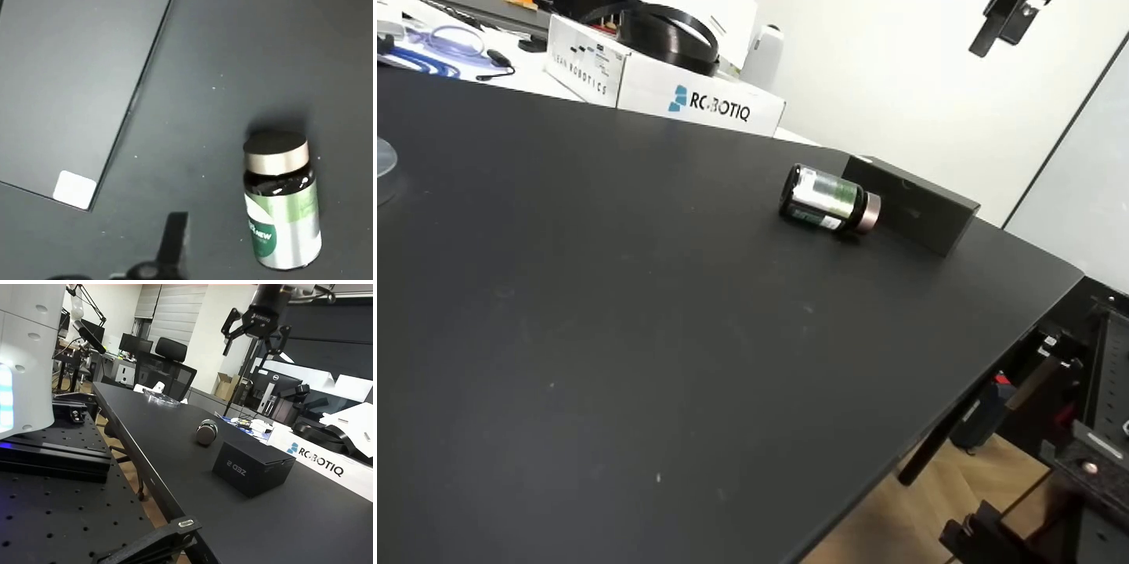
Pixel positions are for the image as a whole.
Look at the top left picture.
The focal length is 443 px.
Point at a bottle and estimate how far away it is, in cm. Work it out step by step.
Location: (286, 220)
Opposite edges: (275, 130), (286, 269)
Size in the image = sqrt((286 - 275)^2 + (269 - 130)^2) = 139 px
Actual size ≈ 12.8 cm
Depth = focal length * actual size / size in the image = 443 * 12.8 / 139 = 40.8 cm
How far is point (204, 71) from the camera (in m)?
0.385
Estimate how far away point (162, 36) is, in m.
0.370
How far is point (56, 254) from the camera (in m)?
0.450
